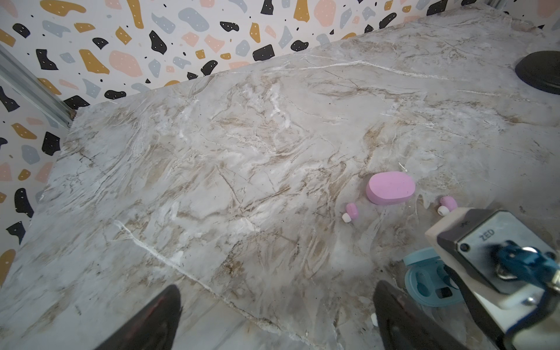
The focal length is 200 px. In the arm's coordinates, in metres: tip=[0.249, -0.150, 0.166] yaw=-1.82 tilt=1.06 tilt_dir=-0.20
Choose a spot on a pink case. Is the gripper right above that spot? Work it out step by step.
Pink case: pixel (391, 186)
Going straight down, the gripper lands at: (287, 313)
Offset right in the picture ≈ 0.148 m
Offset up in the picture ≈ 0.133 m
Picture right, in the arm's axes = (cos(yaw), sin(yaw)) = (cos(-1.82), sin(-1.82)) = (-0.247, -0.969)
Picture up, in the arm's axes = (-sin(yaw), cos(yaw)) = (0.969, -0.247)
Move = offset right * picture right + offset up * picture up = 0.148 * (-0.247, -0.969) + 0.133 * (0.969, -0.247) = (0.092, -0.176) m
New position = tip + move = (0.249, -0.150) + (0.092, -0.176) = (0.341, -0.326) m
Distance to move = sqrt(0.092^2 + (-0.176)^2) = 0.199 m
Lined up (within 0.02 m)? 0.199 >= 0.02, so no
